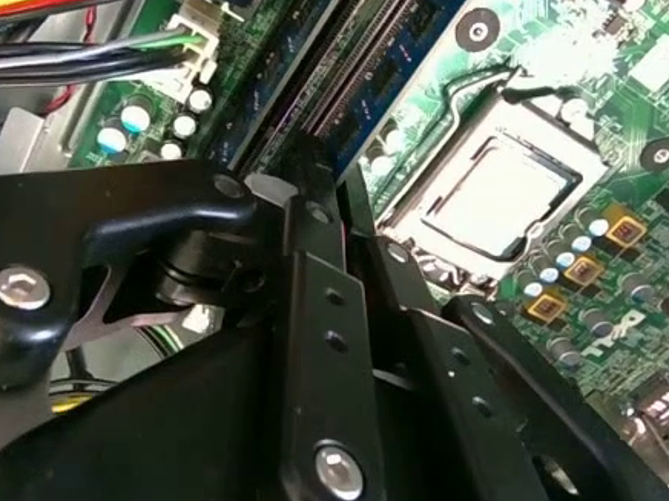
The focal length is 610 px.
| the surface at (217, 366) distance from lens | 8 cm |
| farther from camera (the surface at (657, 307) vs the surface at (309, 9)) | the surface at (657, 307) |
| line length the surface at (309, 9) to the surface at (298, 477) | 11 cm |
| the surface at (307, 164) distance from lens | 15 cm |
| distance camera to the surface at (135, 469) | 6 cm |
